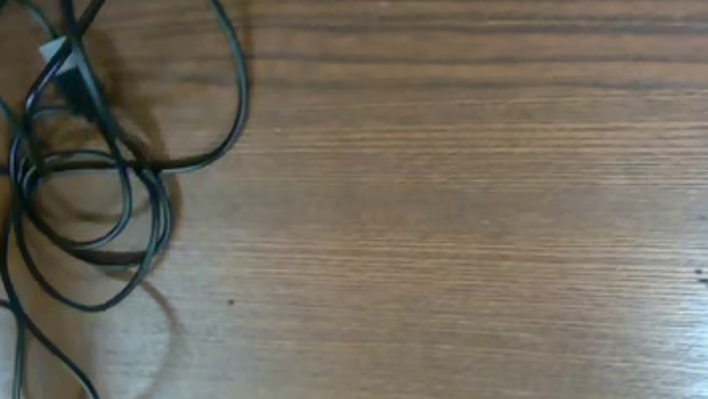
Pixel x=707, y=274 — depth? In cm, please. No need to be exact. Estimated at 25 centimeters.
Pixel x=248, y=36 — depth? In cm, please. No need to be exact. Estimated at 26 centimeters.
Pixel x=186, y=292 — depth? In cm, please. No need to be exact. Estimated at 30 centimeters.
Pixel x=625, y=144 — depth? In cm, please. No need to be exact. Estimated at 24 centimeters.
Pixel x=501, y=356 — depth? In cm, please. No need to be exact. Estimated at 28 centimeters.
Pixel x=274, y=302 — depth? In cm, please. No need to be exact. Estimated at 29 centimeters.
